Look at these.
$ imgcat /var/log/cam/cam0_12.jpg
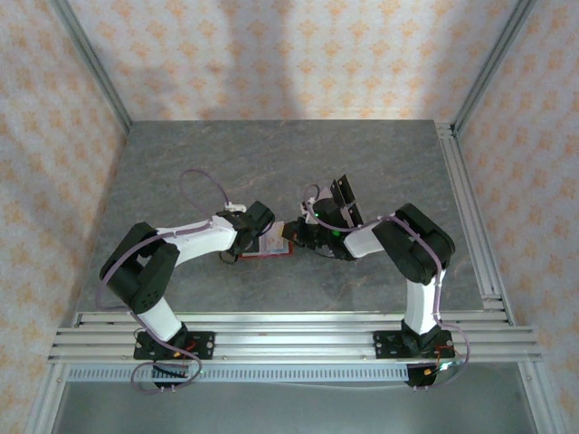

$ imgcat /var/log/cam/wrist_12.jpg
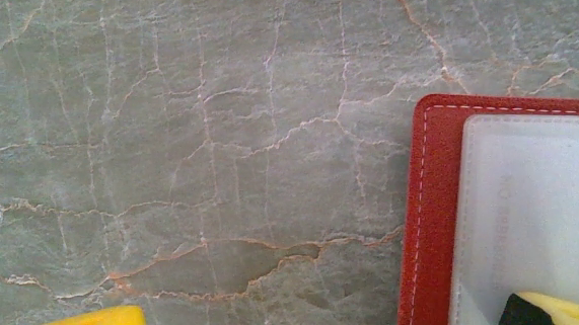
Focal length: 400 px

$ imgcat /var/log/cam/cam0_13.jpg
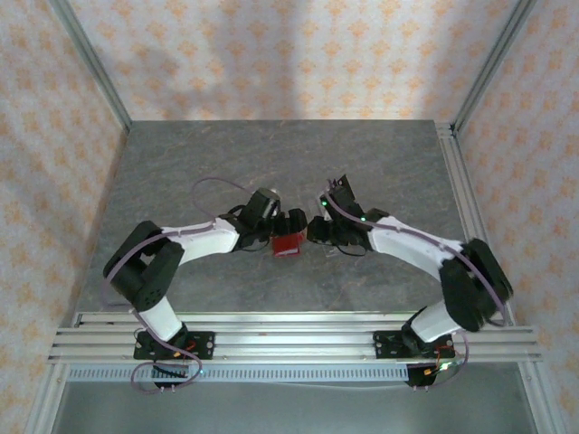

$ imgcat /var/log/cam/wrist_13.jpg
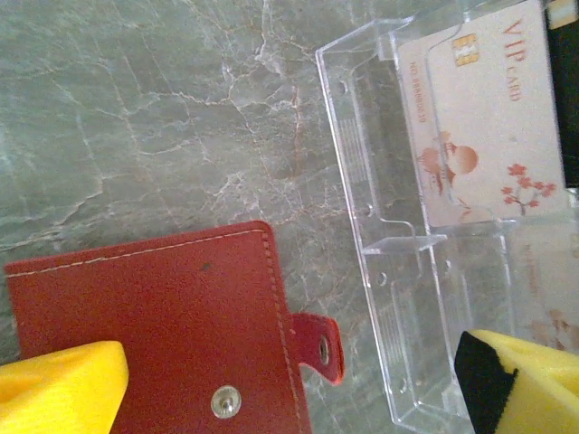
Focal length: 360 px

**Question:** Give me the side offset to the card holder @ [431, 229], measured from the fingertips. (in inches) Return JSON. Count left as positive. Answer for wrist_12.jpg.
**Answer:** {"left_in": -1.1}

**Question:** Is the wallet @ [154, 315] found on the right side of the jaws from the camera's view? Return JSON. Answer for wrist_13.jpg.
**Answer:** {"result": false}

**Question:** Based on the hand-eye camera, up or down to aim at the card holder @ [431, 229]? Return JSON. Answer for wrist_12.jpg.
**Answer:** {"result": "up"}

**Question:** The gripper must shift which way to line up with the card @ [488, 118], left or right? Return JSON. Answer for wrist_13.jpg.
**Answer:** {"result": "right"}

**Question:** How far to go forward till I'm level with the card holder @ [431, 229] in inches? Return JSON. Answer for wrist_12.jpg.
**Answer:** {"result_in": 0.6}

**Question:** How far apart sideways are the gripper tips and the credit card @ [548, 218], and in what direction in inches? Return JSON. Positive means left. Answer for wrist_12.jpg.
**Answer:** {"left_in": -2.0}

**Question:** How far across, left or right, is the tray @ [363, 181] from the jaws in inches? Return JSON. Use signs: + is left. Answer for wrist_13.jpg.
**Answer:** {"left_in": -1.5}

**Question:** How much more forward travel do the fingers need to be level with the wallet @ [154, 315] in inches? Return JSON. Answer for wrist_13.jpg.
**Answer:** {"result_in": 0.3}

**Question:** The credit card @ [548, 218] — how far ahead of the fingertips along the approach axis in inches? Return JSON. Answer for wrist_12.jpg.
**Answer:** {"result_in": 0.3}

